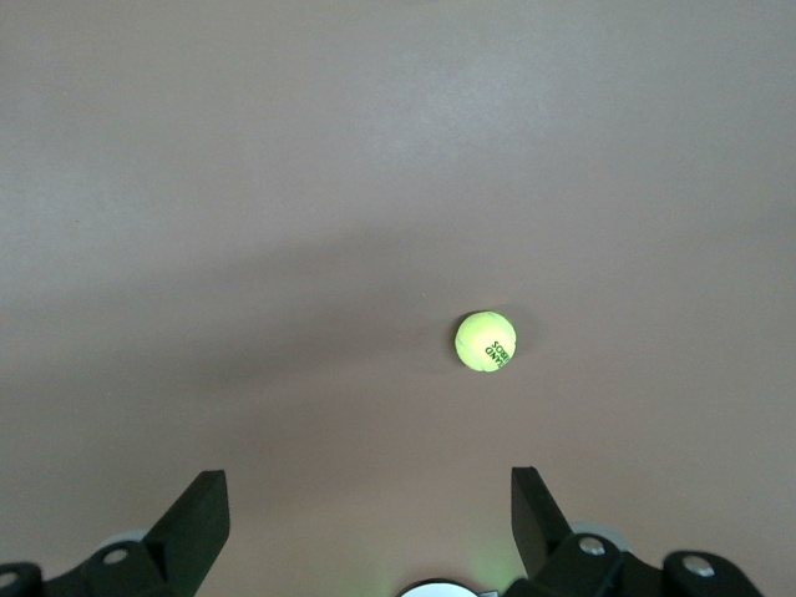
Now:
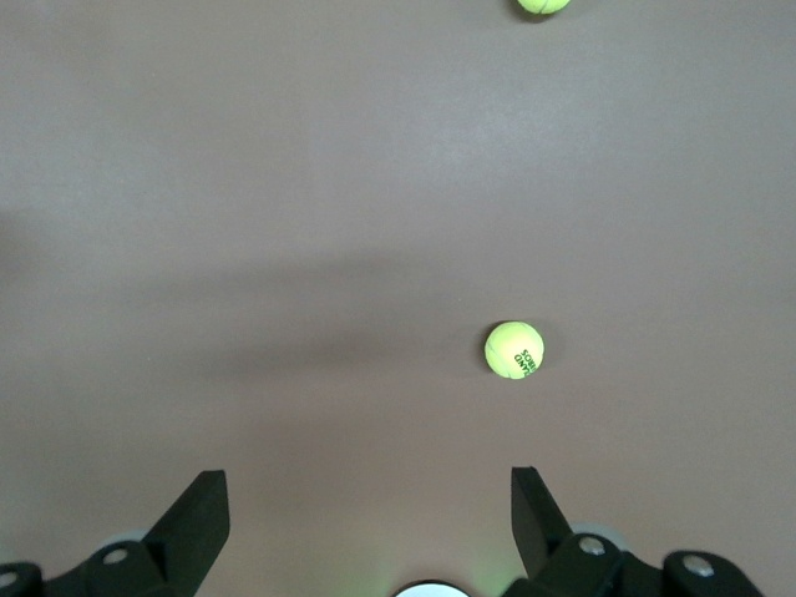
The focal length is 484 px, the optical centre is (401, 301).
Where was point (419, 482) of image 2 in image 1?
[406, 485]
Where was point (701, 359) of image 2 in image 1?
[681, 328]
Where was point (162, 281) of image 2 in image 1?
[110, 311]
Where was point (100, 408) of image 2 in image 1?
[65, 449]
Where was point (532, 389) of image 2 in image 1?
[508, 380]
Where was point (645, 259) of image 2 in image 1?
[612, 232]
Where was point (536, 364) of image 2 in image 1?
[509, 354]
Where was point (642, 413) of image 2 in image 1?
[625, 389]
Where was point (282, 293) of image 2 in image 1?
[237, 309]
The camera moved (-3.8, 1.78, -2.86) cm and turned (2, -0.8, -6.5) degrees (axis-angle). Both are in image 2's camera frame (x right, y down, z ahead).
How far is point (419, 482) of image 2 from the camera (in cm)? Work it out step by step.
Match in image 1: (406, 485)
Lens distortion: small
Without the rotation = (406, 485) rotated by (-2, 0.8, 6.5) degrees = (391, 504)
Parallax in x = 391 - 419 = -28 px
Pixels from centre = 391 - 401 = -10 px
Depth = (focal length · move right - pixels from centre · move ahead) / parallax = (484 · (-3.8) - (-10) · (-2.86)) / (-28) = (-1839.2 - 28.6) / (-28) = -1867.8 / (-28) = 66.7 cm
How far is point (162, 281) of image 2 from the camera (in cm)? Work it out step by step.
Match in image 1: (110, 311)
Lens distortion: small
Without the rotation = (110, 311) rotated by (-2, 0.8, 6.5) degrees = (119, 295)
Parallax in x = 119 - 162 = -43 px
Pixels from centre = 119 - 401 = -282 px
Depth = (focal length · move right - pixels from centre · move ahead) / parallax = (484 · (-3.8) - (-282) · (-2.86)) / (-43) = (-1839.2 - 806.52) / (-43) = -2645.72 / (-43) = 61.5 cm
